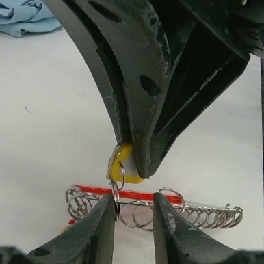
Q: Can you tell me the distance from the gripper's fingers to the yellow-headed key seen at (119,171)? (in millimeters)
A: 23
